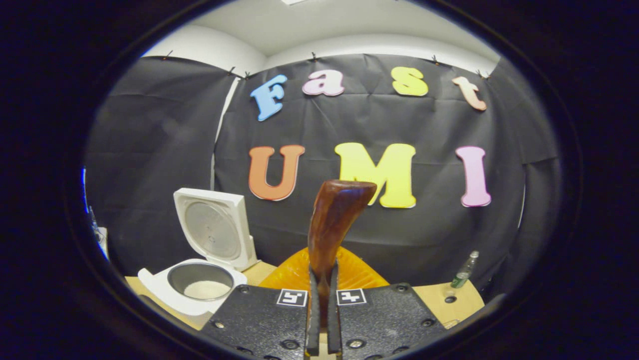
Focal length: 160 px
| pixel (x=215, y=208) depth from viewpoint | 32.7 cm |
| pixel (x=239, y=179) to pixel (x=267, y=201) dist | 21.0 cm |
| pixel (x=227, y=256) camera depth | 35.5 cm |
| deeper object, pixel (x=356, y=179) vs pixel (x=389, y=287) | Pixel (x=356, y=179) |
